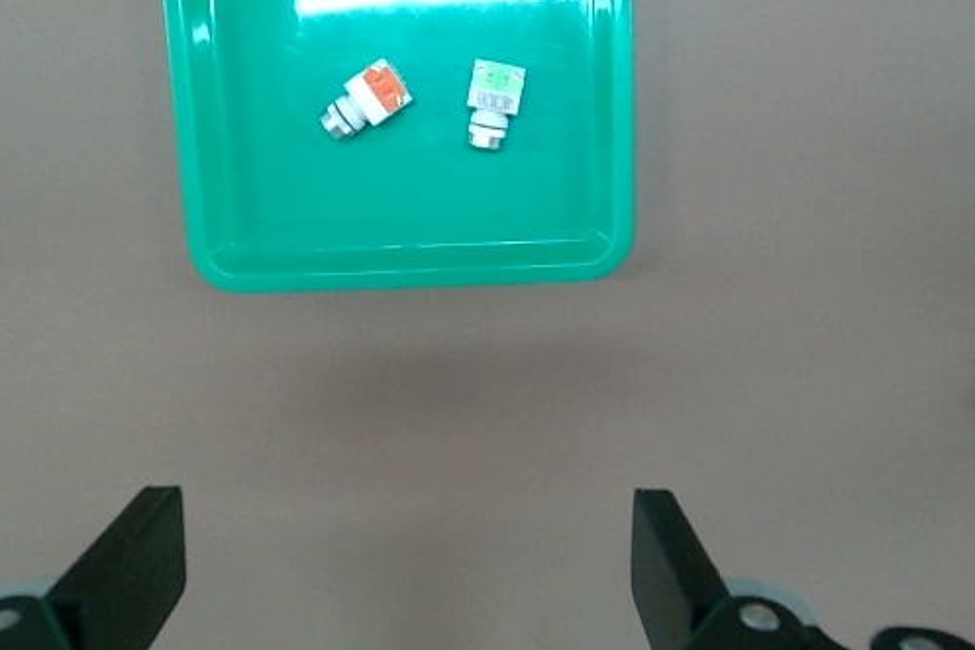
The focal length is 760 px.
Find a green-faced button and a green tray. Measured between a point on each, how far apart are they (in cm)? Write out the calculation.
Green-faced button: pixel (495, 103), depth ≈ 54.3 cm
Green tray: pixel (279, 193), depth ≈ 58.5 cm
Offset across the image ≈ 17.6 cm
Depth offset = 58.5 - 54.3 = 4.2 cm
Total distance = sqrt(offset across the image^2 + depth offset^2) = sqrt(17.6^2 + 4.2^2) = 18.1 cm
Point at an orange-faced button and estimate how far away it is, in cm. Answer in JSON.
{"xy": [365, 103], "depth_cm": 54.3}
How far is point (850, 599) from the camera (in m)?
0.63
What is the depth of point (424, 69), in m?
0.57
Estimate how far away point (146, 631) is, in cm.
13.3
